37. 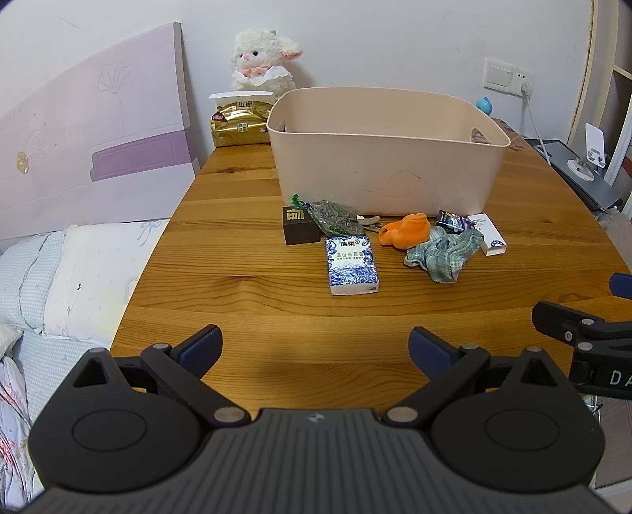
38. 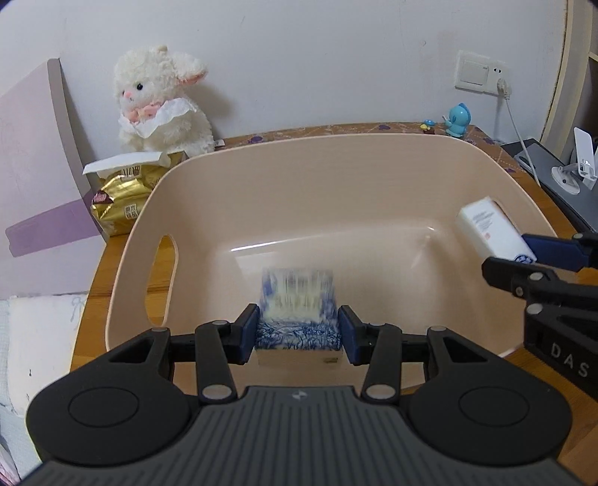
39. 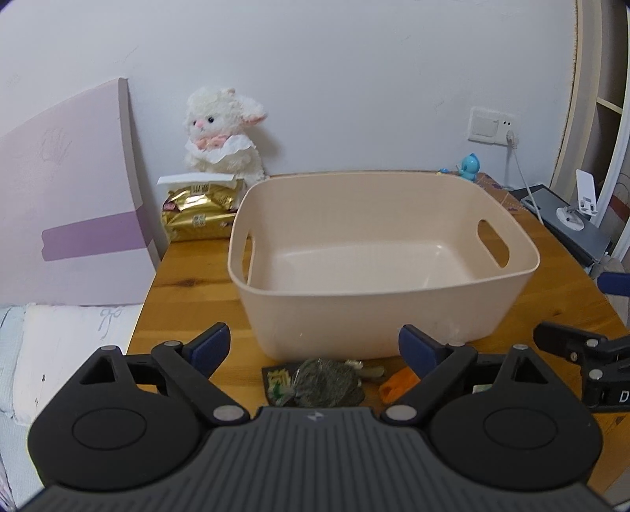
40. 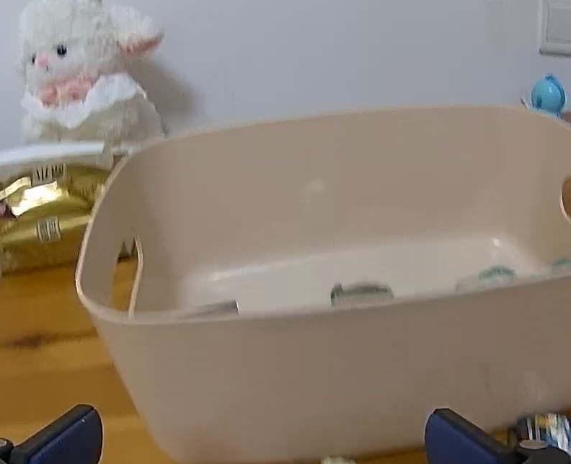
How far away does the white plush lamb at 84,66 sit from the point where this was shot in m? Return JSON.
{"answer_m": 0.489}
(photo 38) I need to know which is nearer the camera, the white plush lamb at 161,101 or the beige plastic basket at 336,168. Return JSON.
{"answer": "beige plastic basket"}
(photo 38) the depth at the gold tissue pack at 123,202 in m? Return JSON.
{"answer_m": 0.315}
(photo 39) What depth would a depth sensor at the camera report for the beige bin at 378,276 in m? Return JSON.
{"answer_m": 0.384}
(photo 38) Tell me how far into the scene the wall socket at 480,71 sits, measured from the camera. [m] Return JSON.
{"answer_m": 0.429}
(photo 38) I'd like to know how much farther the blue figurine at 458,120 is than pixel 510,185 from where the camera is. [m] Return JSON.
{"answer_m": 0.265}
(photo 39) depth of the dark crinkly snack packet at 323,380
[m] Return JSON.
{"answer_m": 0.235}
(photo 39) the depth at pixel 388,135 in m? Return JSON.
{"answer_m": 0.616}
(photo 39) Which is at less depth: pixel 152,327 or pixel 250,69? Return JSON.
{"answer": "pixel 152,327"}
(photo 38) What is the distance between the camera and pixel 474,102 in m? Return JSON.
{"answer_m": 0.492}
